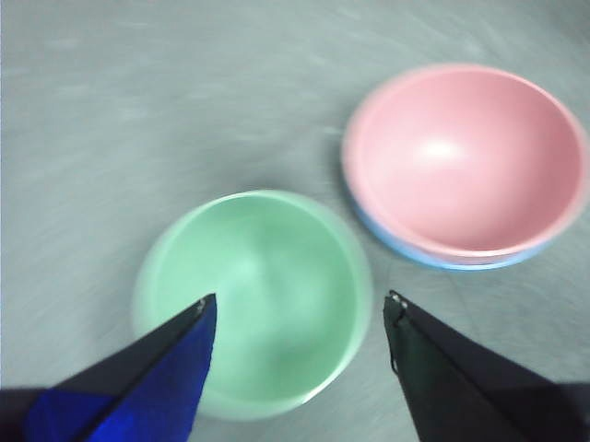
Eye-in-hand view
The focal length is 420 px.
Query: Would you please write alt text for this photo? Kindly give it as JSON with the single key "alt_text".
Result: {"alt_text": "Dark gripper fingers over a green bowl, with a pink bowl stacked on a blue one beside it on a grey surface"}
Query: Give me the range from the camera to the surface at x=51, y=218. Use inches. Round it. Spell it out.
Result: sixteen inches
Query: which one closer to camera, the blue bowl at x=406, y=250 or the red bowl at x=465, y=161?
Result: the blue bowl
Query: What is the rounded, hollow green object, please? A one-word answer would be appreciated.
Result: Bowl
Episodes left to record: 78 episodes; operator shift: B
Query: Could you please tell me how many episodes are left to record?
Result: 78 episodes
Query: How much distance separates the camera from the surface at x=380, y=110, in inches? Round it. Spell it out.
Result: thirteen inches
Query: Work out how far the surface at x=375, y=143 is from the camera's viewpoint. Use inches. Round it. Spell it out.
Result: thirteen inches
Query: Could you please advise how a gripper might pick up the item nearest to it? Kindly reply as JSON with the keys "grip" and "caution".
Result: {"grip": "Pinch the rim, with one finger inside and one outside", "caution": "Close gently so that it doesn't tip or slip"}
